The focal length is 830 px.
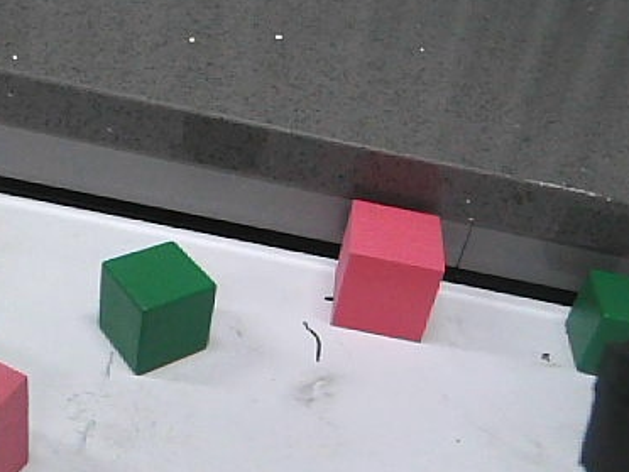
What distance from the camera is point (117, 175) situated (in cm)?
57.4

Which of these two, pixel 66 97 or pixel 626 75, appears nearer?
pixel 66 97

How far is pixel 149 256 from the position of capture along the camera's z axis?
0.479 metres

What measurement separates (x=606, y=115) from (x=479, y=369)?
0.248 m

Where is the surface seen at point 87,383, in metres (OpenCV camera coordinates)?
(-0.125, 0.080, 0.459)

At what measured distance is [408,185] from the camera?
55.3 cm

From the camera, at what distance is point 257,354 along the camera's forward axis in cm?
50.2

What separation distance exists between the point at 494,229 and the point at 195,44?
0.846 ft

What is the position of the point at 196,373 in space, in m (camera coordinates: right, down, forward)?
(-0.068, 0.078, 0.481)

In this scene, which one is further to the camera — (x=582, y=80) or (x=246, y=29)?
(x=582, y=80)

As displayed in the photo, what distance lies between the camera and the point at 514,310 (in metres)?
0.584

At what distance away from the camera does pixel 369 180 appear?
55.3 centimetres

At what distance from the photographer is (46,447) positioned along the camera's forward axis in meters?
0.422

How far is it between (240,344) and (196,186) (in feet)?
0.411

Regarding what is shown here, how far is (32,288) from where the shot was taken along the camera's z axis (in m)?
0.512

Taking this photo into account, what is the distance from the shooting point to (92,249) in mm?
551

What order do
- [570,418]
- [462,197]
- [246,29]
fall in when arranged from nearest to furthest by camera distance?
[570,418] < [462,197] < [246,29]

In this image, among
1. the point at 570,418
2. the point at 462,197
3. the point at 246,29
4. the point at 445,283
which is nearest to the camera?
the point at 570,418

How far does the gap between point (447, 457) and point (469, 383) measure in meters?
0.063

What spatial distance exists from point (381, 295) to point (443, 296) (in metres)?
0.081

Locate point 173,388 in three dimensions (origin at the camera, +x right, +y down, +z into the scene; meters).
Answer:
(-0.079, 0.085, 0.469)

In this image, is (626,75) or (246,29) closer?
(246,29)

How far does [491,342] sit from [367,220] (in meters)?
0.116
